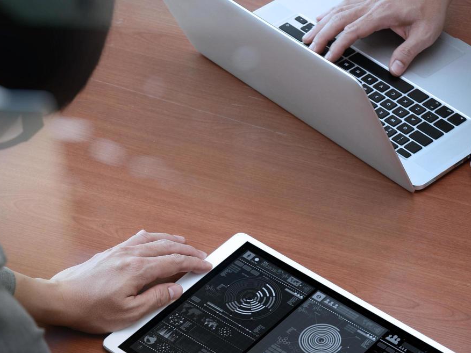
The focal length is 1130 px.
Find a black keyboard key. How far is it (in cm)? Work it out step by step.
Position in the image: (380, 72)
Edges: (351, 55), (409, 90)
Size in the image = sqrt((409 - 351)**2 + (90 - 55)**2) = 68 px
True size ~ 8.3 cm
Depth = focal length * true size / size in the image = 1130 * 8.3 / 68 = 137.9 cm
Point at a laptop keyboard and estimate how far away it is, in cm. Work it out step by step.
Position in the image: (393, 99)
Edges: (287, 22), (441, 137)
Size in the image = sqrt((441 - 287)**2 + (137 - 22)**2) = 192 px
True size ~ 22.9 cm
Depth = focal length * true size / size in the image = 1130 * 22.9 / 192 = 134.8 cm
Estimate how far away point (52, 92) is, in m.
0.882
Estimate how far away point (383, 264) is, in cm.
121.3
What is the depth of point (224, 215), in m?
1.261
